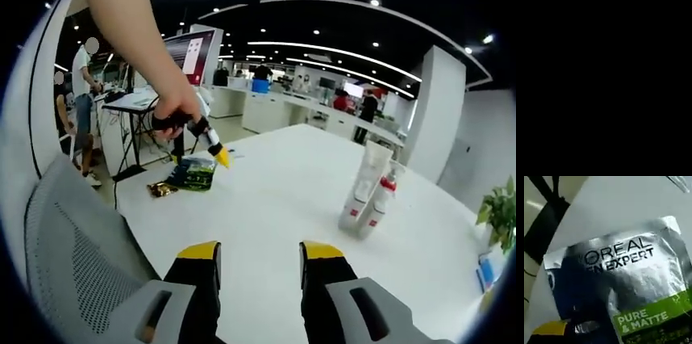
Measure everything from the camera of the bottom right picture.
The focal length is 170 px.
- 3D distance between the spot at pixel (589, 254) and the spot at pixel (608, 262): 1.7 cm.
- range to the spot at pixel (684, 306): 12.5 cm.
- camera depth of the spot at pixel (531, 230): 88.0 cm.
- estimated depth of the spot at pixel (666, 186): 14.1 cm.
